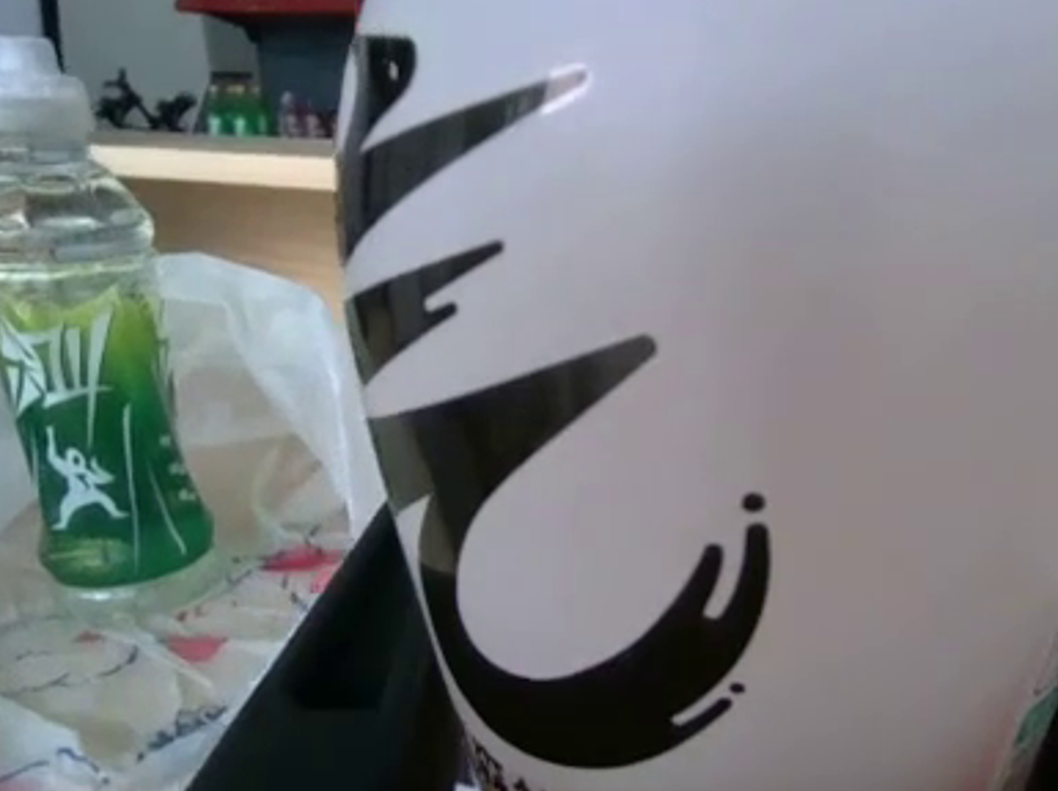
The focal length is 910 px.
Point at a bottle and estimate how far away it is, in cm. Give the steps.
Position in the image: (53, 229)
Edges: (0, 37), (152, 607)
Apparent size = sqrt((152 - 0)^2 + (607 - 37)^2) = 590 px
Real size ≈ 22.2 cm
Distance = focal length * real size / apparent size = 910 * 22.2 / 590 = 34.2 cm
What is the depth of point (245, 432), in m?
0.441
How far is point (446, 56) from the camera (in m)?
0.057
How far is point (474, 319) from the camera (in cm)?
6.1
